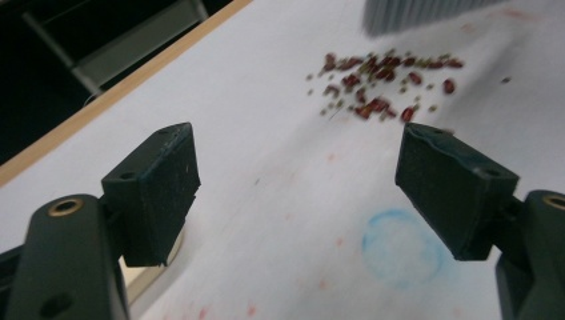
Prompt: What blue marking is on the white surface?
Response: a blue circle

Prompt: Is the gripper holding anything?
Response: No, it's empty.

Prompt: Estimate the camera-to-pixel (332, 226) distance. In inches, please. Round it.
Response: 8 inches.

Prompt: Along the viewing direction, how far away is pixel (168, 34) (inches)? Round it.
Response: 66 inches.

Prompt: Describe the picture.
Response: Two black gripper fingers are above a white surface with a scattered pile of red beans and small green ones, a blue mark and some reddish specks.

